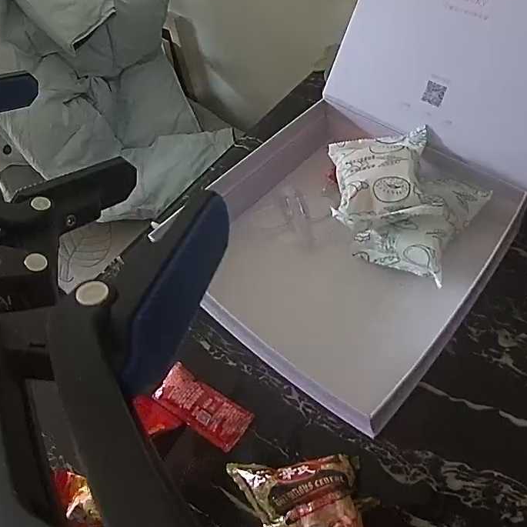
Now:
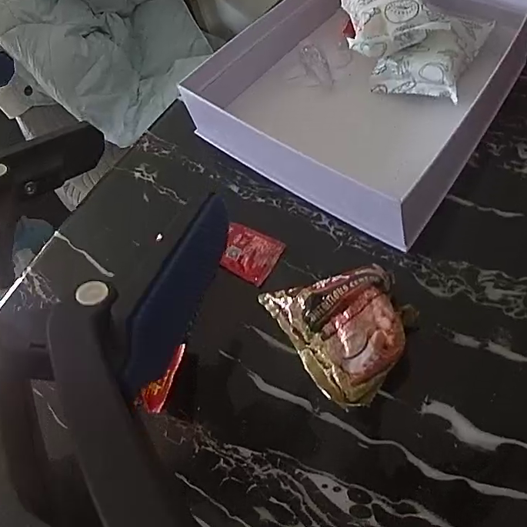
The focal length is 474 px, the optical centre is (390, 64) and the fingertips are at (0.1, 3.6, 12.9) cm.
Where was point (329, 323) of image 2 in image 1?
[293, 509]
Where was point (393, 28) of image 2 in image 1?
[381, 207]
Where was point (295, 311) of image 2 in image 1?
[262, 493]
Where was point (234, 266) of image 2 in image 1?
[203, 430]
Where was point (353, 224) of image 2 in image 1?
[323, 404]
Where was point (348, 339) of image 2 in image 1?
[310, 526]
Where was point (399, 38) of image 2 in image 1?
[387, 217]
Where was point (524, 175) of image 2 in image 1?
[500, 365]
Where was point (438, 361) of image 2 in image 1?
out of view
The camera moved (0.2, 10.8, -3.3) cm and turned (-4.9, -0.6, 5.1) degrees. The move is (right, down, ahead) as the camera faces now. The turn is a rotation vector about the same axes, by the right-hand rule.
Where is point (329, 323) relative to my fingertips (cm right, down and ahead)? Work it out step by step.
Match in image 1: (293, 509)
Lens distortion: too large to triangulate
Estimated depth ~ 24.0 cm
Right of the camera ~ -3.5 cm
Down from the camera ~ 14.8 cm
From the fingertips = (right, down, depth) - fingertips = (-3.5, 14.8, 24.0) - (0.1, 3.6, 12.9) = (-3.6, 11.2, 11.1) cm
If I closed now, would that point be between the fingertips? no
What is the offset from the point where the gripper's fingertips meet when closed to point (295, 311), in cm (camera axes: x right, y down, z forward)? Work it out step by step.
Match in image 1: (262, 493)
Lens distortion: too large to triangulate
Estimated depth ~ 24.8 cm
Right of the camera ~ -5.6 cm
Down from the camera ~ 14.5 cm
From the fingertips = (right, down, depth) - fingertips = (-5.6, 14.5, 24.8) - (0.1, 3.6, 12.9) = (-5.7, 10.9, 11.9) cm
If I closed now, would that point be between the fingertips? no
